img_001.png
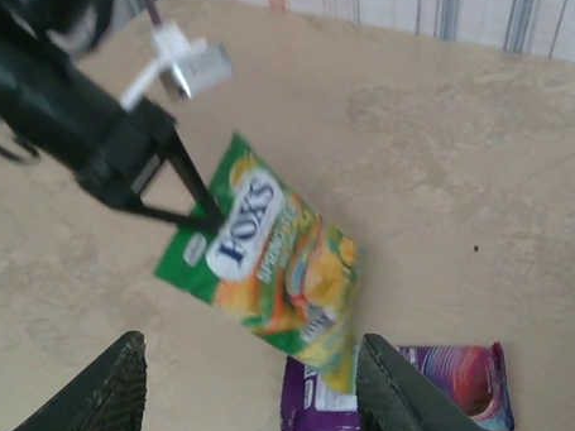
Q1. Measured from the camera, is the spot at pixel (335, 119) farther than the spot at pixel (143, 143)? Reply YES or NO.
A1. YES

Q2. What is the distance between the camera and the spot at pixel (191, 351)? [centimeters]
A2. 44.0cm

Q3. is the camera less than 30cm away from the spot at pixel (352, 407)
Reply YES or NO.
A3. NO

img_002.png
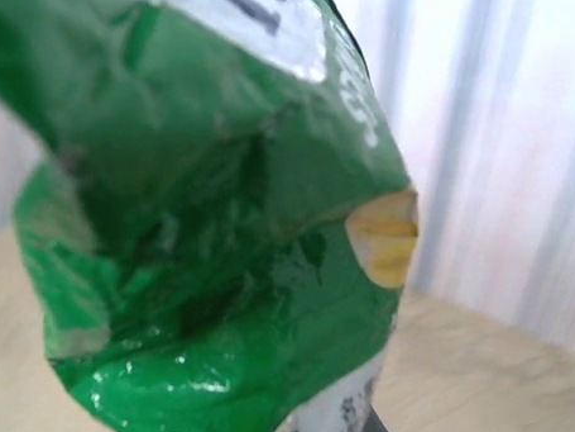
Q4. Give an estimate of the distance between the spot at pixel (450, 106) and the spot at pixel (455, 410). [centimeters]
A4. 32.4cm

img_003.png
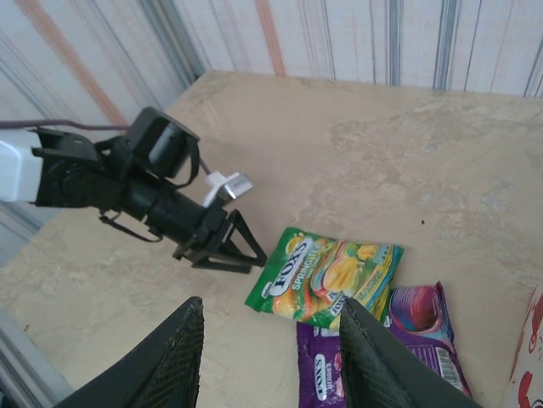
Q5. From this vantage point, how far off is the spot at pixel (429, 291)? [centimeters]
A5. 36.8cm

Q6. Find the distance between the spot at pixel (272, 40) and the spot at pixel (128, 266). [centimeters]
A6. 54.6cm

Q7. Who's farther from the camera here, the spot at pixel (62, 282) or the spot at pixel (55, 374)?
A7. The spot at pixel (62, 282)

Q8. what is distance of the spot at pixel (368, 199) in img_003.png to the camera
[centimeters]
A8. 49.5cm

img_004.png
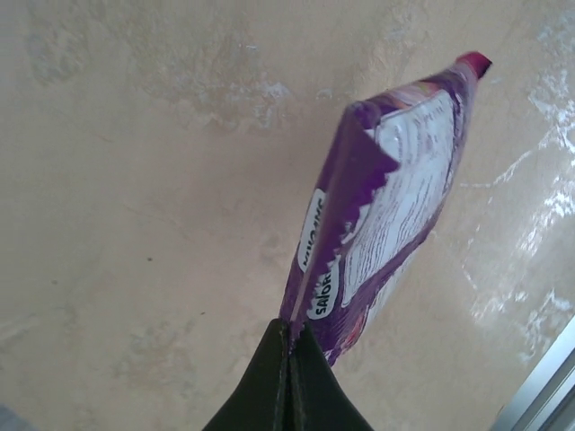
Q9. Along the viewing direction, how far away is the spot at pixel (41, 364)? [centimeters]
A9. 45.7cm

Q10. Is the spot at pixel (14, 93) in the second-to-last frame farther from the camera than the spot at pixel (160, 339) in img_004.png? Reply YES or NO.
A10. YES

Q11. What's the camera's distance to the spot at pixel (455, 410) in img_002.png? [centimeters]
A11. 53.8cm

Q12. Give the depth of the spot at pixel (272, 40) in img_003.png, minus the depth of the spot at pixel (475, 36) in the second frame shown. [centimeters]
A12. 22.9cm

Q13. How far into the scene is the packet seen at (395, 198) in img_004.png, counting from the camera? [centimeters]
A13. 9.0cm

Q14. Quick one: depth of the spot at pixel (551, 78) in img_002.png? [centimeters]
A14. 47.8cm

